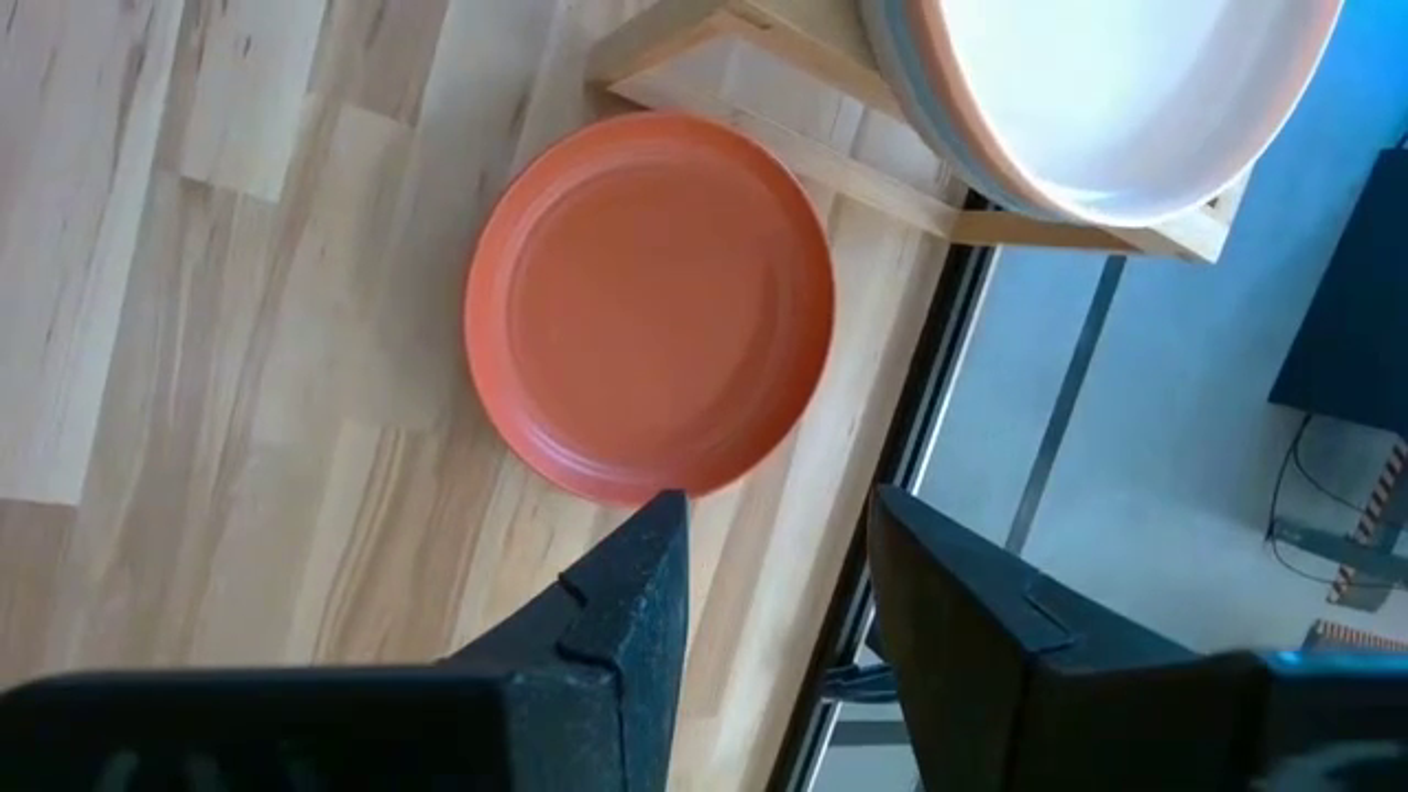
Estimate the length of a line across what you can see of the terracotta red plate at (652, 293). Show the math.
Actual size ≈ 19.6 cm
Opposite edges: (465, 331), (833, 282)
Size in the image = √((833 − 465)² + (331 − 282)²) = 371 px
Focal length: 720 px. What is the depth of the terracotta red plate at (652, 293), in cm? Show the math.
Distance from the camera = focal length × actual size / size in the image = 720 × 19.6 / 371 = 38.0 cm
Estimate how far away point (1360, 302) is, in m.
2.112
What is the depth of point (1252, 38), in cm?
24.3
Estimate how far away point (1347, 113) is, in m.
2.055
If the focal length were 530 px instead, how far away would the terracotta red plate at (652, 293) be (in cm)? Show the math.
Distance from the camera = focal length × actual size / size in the image = 530 × 19.6 / 371 = 28.0 cm
